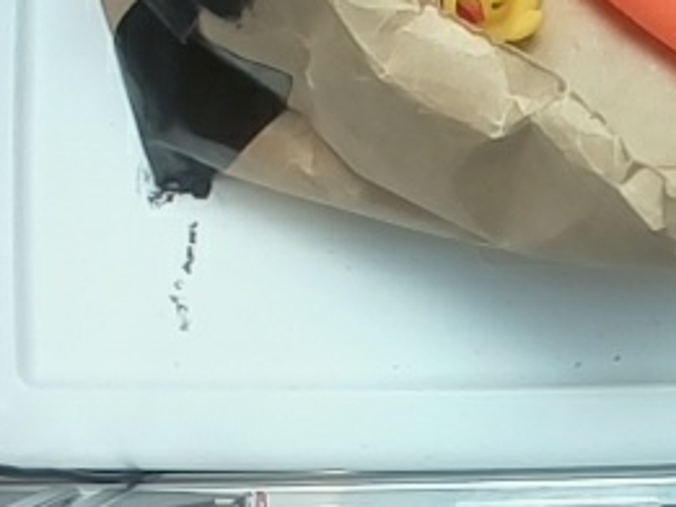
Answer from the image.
How much is the distance from the point at <107, 169> to the point at <651, 27>?
(1) 7 inches (2) 2 inches (3) 1 inch (4) 4 inches
1
Give an estimate of the distance between the point at <563, 329> and the point at <503, 384>. (Unit: inches)
1 inch.
If you stretched a string from the point at <638, 11> straight to the point at <187, 435>, how long would it be?
(1) 21 inches (2) 13 inches (3) 34 inches (4) 8 inches
4
